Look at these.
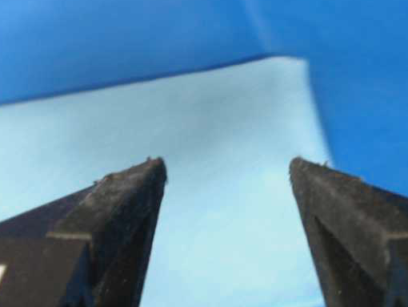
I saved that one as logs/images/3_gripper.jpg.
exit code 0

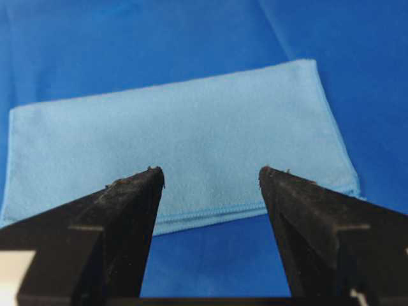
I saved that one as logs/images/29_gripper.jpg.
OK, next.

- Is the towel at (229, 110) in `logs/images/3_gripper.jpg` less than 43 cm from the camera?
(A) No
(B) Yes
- B
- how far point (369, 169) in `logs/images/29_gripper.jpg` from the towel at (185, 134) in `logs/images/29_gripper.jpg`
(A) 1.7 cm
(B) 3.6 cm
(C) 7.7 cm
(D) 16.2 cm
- D
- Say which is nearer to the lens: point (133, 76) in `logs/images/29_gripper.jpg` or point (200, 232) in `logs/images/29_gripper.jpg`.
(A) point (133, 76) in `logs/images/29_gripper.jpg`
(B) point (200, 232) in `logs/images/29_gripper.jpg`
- B
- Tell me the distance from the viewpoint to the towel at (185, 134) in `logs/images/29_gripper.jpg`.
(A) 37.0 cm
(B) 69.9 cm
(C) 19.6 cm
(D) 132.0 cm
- A
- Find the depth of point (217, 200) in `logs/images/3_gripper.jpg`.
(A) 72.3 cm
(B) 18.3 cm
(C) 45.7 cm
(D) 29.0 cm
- D
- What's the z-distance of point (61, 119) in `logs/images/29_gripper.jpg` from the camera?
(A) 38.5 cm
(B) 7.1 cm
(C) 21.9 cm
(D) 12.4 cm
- A
